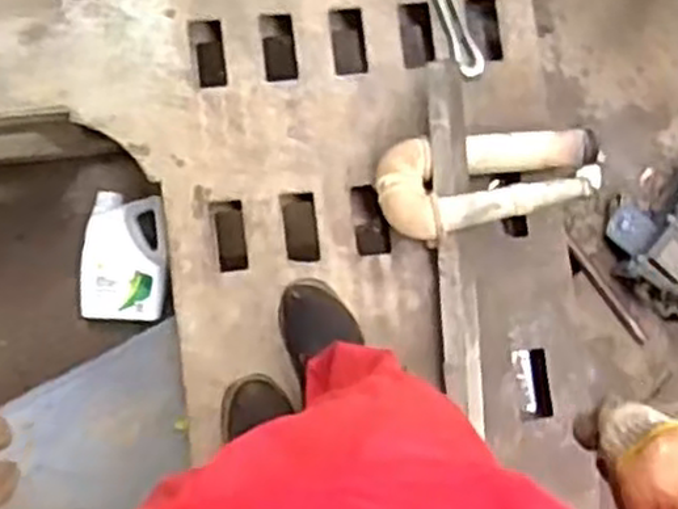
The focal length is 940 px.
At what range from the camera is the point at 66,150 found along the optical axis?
1.850m

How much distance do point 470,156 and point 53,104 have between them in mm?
624

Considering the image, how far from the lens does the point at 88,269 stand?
1911 millimetres

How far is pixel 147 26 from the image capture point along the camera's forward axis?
145.2 cm

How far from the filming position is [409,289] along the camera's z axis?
1442 mm

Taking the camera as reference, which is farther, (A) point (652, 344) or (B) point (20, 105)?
(A) point (652, 344)

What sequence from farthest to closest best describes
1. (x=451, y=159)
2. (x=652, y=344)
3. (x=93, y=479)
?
1. (x=652, y=344)
2. (x=93, y=479)
3. (x=451, y=159)

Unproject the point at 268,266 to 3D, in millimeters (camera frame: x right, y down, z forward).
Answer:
(-102, 18, 1434)

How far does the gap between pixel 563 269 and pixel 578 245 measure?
57.2 cm

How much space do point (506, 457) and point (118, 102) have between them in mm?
798

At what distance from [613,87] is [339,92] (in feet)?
2.729

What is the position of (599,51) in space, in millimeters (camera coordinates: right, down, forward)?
(577, -447, 2007)

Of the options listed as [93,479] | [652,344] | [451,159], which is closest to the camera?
[451,159]

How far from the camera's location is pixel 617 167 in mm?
1986

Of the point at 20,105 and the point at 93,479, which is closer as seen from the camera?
the point at 20,105

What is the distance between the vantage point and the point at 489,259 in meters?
1.427

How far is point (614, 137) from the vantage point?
1.996m

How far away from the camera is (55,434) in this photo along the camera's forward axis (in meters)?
1.780

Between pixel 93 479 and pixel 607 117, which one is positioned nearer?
pixel 93 479

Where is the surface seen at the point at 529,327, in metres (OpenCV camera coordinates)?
(0.301, 0.114, 1.446)

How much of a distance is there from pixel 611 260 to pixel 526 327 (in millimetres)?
620

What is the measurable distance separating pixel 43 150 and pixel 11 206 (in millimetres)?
156

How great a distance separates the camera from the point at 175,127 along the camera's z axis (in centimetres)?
145.1
